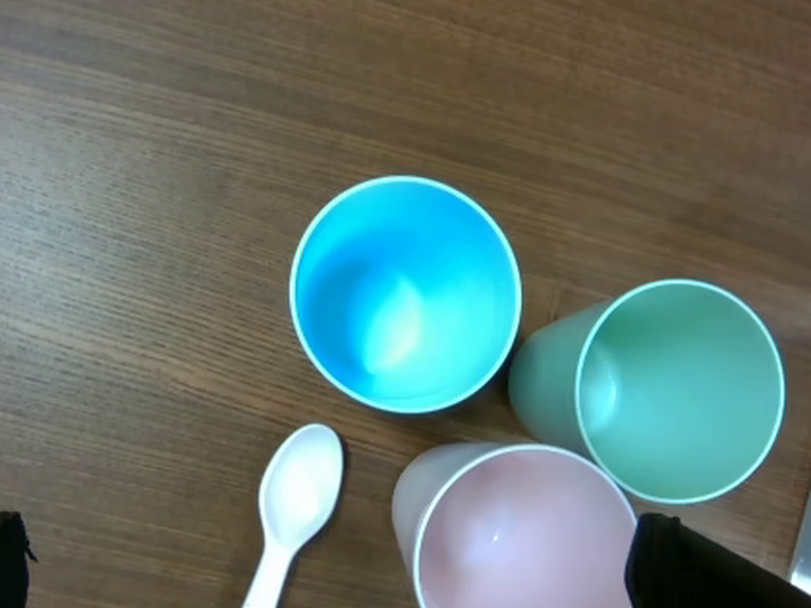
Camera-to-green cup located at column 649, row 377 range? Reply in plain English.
Roughly 0.274 m from the viewpoint.
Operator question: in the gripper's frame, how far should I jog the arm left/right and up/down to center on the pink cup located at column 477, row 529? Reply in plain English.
It's 0.063 m right and 0.126 m down.
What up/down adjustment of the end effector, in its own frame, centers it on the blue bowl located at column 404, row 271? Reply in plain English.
It's 0.031 m down in the gripper's frame.
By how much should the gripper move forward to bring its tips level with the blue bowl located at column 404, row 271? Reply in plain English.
Roughly 0.191 m.
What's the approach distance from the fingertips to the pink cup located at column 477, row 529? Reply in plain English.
0.131 m from the fingertips.
